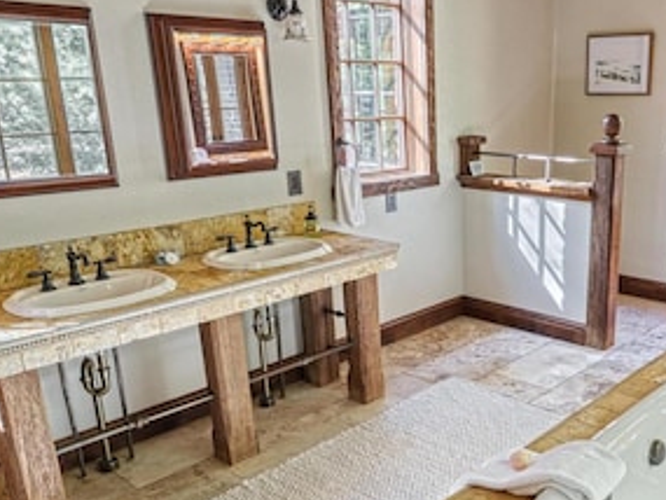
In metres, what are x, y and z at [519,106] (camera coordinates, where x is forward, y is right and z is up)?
(4.85, 1.34, 1.01)

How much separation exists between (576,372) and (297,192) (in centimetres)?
178

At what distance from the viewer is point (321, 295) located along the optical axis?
3.68 m

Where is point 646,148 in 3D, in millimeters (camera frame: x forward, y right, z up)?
(4573, 2180, 721)

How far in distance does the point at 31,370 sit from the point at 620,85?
13.0 feet

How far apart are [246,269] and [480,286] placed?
2.01 metres

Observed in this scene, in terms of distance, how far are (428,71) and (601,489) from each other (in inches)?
121

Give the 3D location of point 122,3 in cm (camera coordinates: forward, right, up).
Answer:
(313, -78, 96)

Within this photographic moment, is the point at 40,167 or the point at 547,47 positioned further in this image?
the point at 547,47

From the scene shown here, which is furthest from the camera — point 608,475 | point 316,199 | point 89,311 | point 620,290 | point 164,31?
point 620,290

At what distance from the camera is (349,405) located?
139 inches

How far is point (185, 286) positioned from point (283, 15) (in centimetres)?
144

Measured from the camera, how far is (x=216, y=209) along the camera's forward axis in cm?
351

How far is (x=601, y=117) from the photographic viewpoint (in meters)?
4.80

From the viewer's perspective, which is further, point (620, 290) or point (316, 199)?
point (620, 290)

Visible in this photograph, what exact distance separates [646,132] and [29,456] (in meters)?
4.04

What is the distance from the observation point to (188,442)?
3334mm

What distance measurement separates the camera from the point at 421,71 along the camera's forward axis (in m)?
4.22

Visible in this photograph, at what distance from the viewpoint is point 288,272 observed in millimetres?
3053

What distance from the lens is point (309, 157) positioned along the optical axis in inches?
149

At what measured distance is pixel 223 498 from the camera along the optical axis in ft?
9.22

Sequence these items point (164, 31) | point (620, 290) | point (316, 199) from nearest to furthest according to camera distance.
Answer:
point (164, 31)
point (316, 199)
point (620, 290)

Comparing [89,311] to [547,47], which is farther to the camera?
[547,47]
